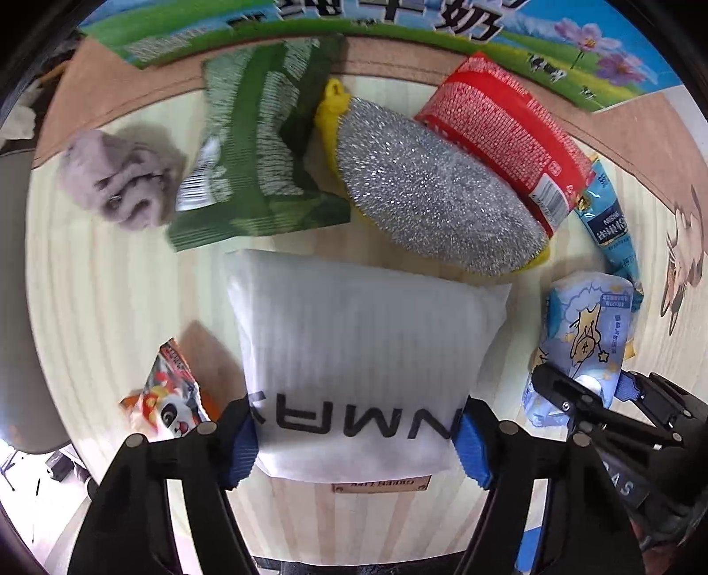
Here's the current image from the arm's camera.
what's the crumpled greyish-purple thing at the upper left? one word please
cloth
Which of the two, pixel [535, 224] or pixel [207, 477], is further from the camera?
pixel [535, 224]
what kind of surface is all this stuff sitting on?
a light wood-grain surface
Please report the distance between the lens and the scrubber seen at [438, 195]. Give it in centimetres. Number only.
9.5
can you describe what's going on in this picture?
a black gripper with blue pads is closed around a white package with dark lettering on it. around it are a green packet, a silvery scrubber with yellow edges, a red packaged item, a crumpled greyish-purple cloth and some small colorful wrappers. part of a colorful carton with chinese writing shows along the top.
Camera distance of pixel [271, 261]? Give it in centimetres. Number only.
8.2
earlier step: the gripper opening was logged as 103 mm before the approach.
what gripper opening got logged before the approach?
103 mm
